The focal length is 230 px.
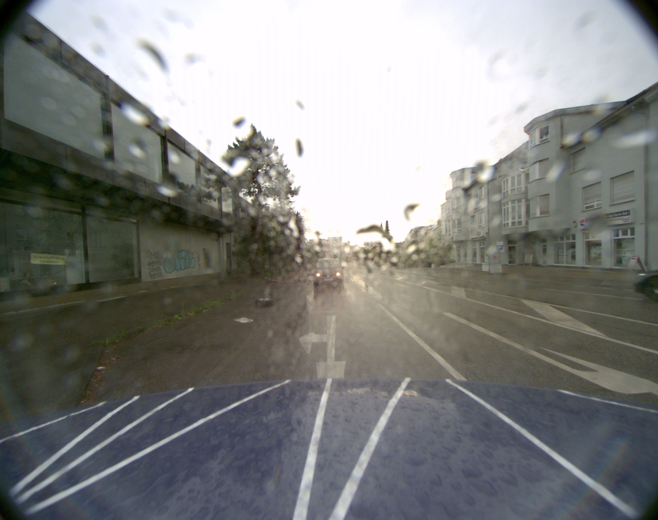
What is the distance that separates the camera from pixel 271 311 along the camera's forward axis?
7.52 meters

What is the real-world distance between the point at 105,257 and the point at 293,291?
847 cm

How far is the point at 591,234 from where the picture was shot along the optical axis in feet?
53.0

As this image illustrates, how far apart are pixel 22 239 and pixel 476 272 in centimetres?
2639

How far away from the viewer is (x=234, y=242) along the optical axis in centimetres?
1928

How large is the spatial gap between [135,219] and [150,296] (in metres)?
3.33

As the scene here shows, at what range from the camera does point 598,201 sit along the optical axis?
1554cm

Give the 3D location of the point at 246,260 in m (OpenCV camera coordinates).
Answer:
(-7.16, -0.15, 19.76)

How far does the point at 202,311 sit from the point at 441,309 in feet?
24.8

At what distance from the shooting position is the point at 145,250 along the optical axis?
1030 cm

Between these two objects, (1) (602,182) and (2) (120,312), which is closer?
(2) (120,312)

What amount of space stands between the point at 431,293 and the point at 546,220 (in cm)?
1524

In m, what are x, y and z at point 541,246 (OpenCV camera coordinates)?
(19.22, -1.48, 21.00)

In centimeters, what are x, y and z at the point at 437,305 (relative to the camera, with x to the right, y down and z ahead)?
(365, 145, 785)

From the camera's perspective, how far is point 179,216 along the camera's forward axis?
11.0 metres

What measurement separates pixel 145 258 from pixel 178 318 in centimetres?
601

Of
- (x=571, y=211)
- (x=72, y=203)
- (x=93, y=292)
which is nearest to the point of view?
(x=72, y=203)

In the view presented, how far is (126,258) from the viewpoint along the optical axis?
11176mm

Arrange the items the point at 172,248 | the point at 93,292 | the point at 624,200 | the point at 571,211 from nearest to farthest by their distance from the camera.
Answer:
the point at 93,292
the point at 172,248
the point at 624,200
the point at 571,211

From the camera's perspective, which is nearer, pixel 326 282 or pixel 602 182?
pixel 326 282

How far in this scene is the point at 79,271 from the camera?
757 cm

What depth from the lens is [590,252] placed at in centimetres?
1645

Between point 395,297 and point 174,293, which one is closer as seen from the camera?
point 395,297
